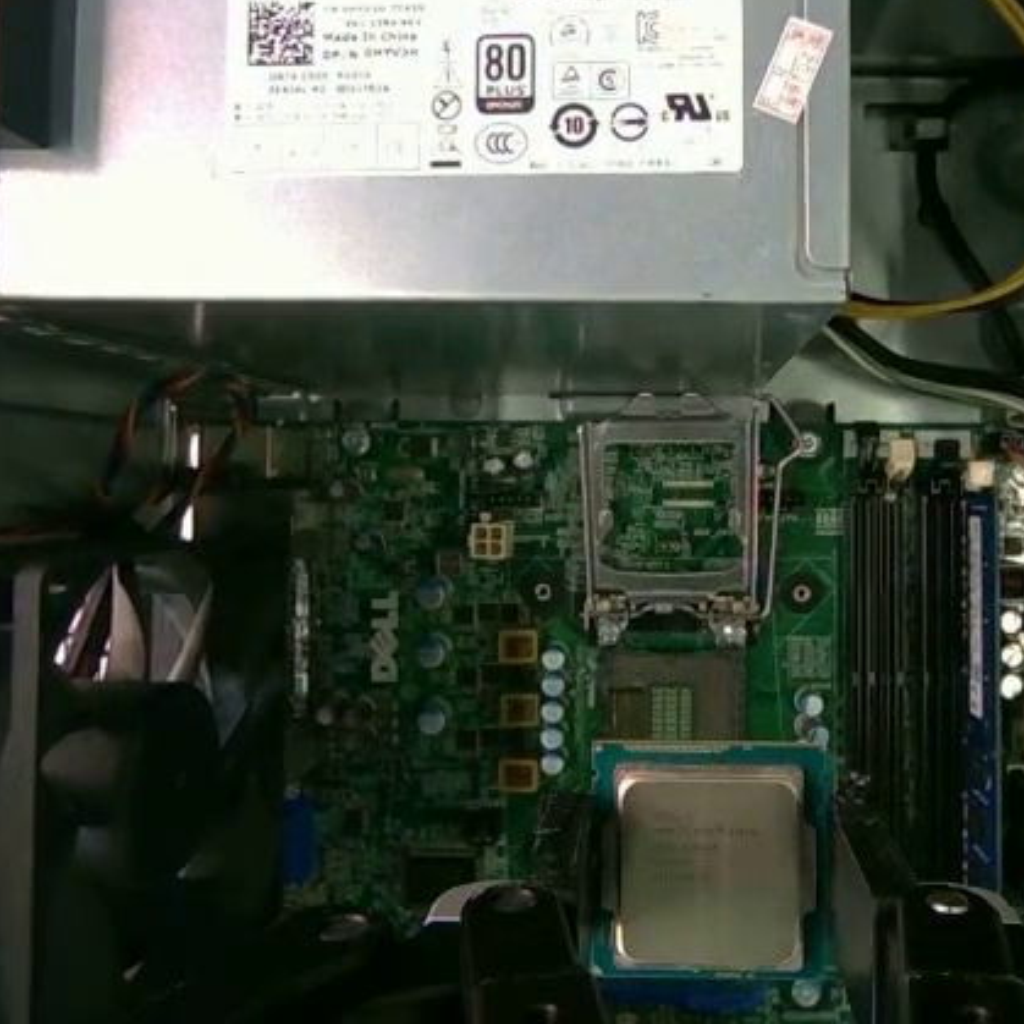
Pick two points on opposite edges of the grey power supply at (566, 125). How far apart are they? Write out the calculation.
Actual size ≈ 11.7 cm
Edges: (74, 125), (846, 125)
Size in the image = 846 - 74 = 772 px
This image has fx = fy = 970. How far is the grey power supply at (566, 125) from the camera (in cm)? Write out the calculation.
Distance from the camera = focal length · actual size / size in the image = 970 · 11.7 / 772 = 14.7 cm
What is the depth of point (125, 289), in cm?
14.5
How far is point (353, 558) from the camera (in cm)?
28.5
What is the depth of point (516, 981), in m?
0.088
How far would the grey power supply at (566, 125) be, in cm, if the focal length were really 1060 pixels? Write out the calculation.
Distance from the camera = focal length · actual size / size in the image = 1060 · 11.7 / 772 = 16.1 cm
